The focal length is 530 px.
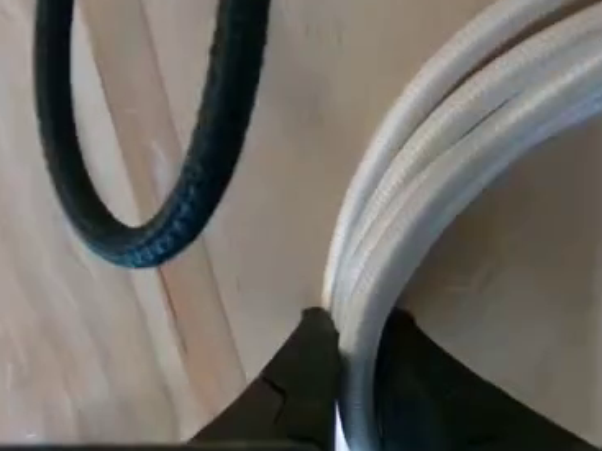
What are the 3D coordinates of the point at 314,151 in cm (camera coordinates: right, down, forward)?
(0.2, -1.3, 9.5)

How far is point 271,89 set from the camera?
92mm

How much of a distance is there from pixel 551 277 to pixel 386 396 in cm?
4.0

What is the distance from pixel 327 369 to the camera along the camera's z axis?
77 mm

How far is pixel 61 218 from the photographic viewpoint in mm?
107

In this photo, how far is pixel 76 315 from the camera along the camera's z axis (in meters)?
0.115

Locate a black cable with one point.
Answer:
(204, 179)

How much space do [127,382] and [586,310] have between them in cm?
9.8

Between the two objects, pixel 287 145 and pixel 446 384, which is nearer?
pixel 446 384

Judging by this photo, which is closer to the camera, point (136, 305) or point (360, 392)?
point (360, 392)

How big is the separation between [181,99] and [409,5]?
41 mm

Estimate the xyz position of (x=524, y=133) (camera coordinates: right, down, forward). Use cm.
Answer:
(3.4, -1.4, 8.1)

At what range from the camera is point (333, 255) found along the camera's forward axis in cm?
10.0

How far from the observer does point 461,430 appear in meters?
0.060

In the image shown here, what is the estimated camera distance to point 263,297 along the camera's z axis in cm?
10.7

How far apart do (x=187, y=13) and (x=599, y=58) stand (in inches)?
2.53

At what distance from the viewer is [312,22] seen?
0.088 metres

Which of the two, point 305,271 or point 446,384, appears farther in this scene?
point 305,271
